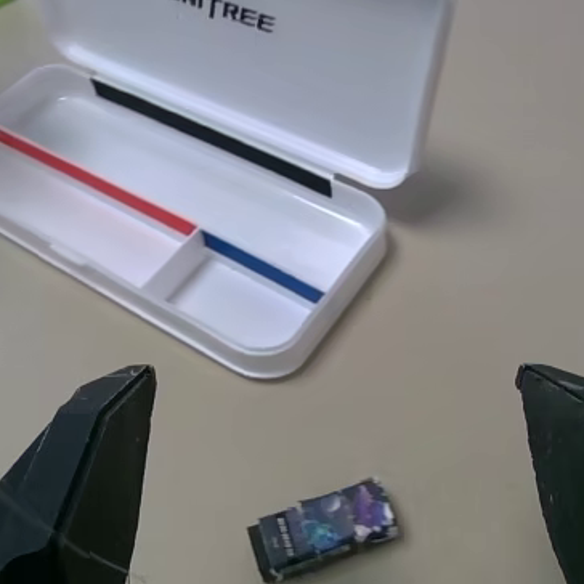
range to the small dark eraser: 18 cm
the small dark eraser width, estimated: 2 cm
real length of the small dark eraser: 4 cm
